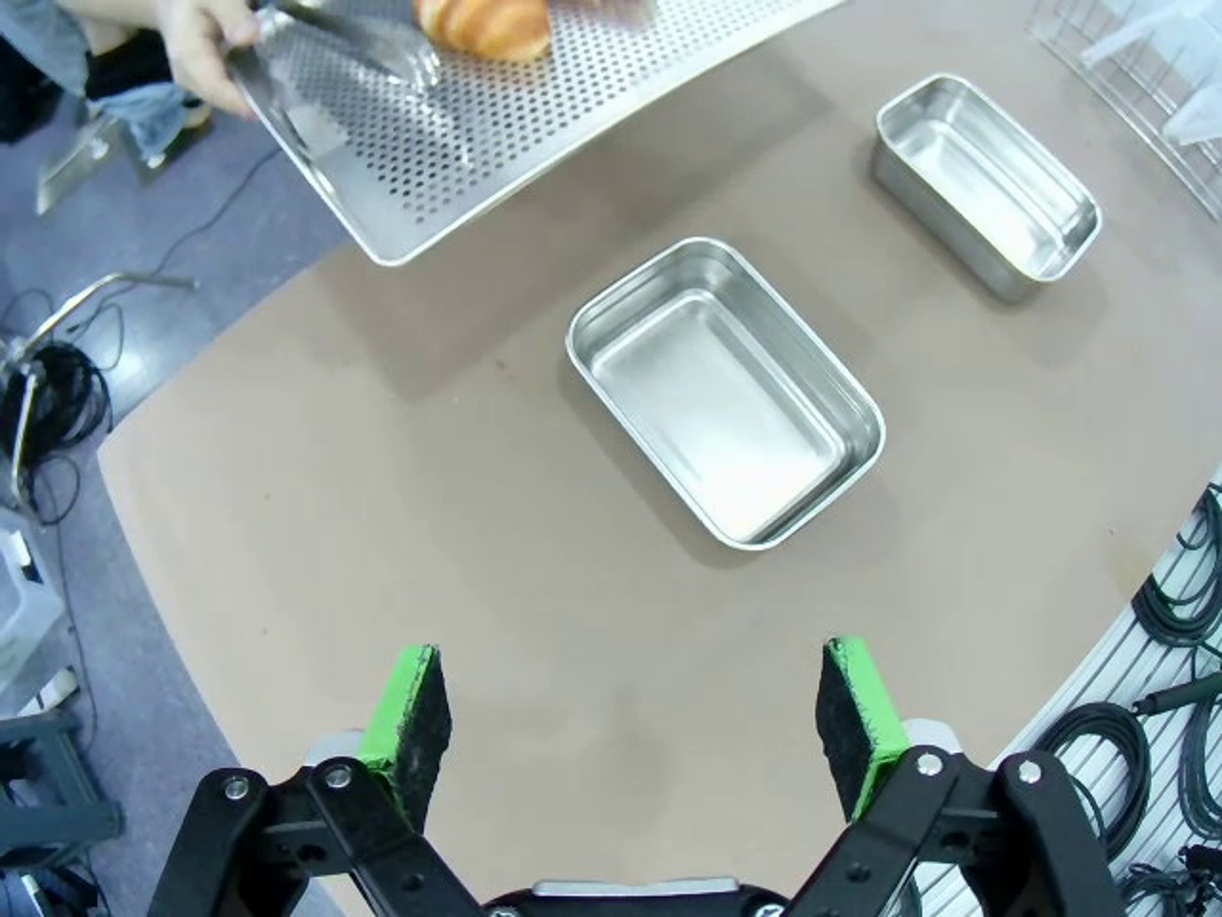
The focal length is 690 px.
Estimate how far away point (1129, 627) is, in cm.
52.0
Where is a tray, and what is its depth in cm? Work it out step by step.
Pixel: (749, 415)
Edges: (648, 455), (803, 324)
Size in pixels = sqrt((803 - 648)**2 + (455 - 324)**2) = 203 px
Physical size ~ 12.9 cm
Distance from the camera = focal length * physical size / size in pixels = 690 * 12.9 / 203 = 43.8 cm
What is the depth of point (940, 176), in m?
0.49
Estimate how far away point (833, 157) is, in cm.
49.5
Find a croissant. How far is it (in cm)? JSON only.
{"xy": [499, 29], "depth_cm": 33.0}
